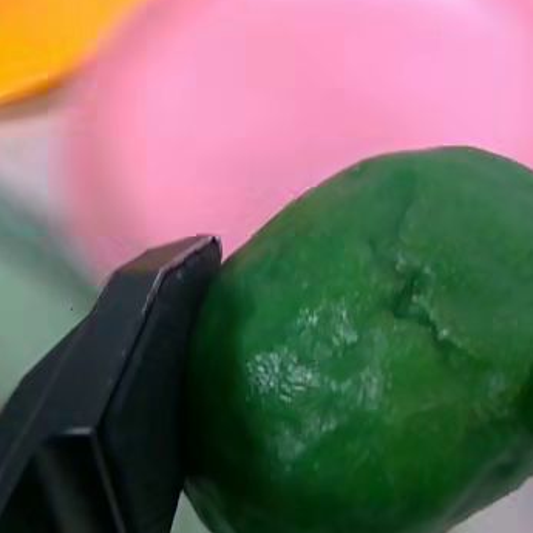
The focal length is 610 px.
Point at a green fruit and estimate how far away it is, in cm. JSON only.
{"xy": [403, 349], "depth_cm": 6.9}
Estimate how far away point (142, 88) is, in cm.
26.2
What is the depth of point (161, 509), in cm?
7.0
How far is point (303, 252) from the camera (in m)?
0.078
